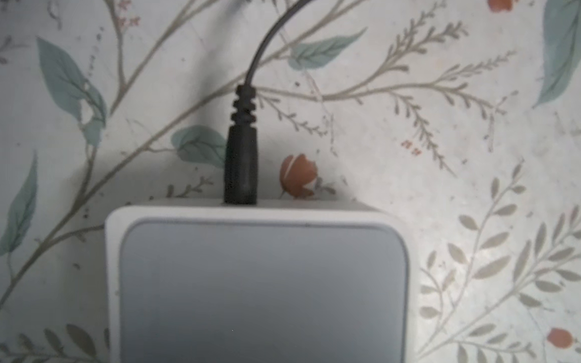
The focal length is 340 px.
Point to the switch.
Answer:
[259,350]

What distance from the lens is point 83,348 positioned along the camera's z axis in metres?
0.092

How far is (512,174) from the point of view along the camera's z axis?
0.114 metres

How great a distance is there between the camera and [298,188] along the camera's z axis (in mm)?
102

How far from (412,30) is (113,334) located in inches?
4.25

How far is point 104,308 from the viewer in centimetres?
9.3

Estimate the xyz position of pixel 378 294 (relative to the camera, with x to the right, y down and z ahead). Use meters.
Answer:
(0.018, 0.022, 0.072)

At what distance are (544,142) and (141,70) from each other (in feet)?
0.403

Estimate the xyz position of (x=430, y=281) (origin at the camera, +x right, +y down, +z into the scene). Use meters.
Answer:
(0.043, 0.030, 0.110)

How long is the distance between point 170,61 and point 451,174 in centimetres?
8.9

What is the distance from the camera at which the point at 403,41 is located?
10.6 cm

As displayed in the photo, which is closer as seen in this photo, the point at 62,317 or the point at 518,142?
the point at 62,317

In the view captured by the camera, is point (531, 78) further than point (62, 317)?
Yes

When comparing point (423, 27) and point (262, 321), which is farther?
point (423, 27)

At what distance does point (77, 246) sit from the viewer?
91 millimetres

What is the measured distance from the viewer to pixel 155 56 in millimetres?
93

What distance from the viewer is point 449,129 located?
109 millimetres
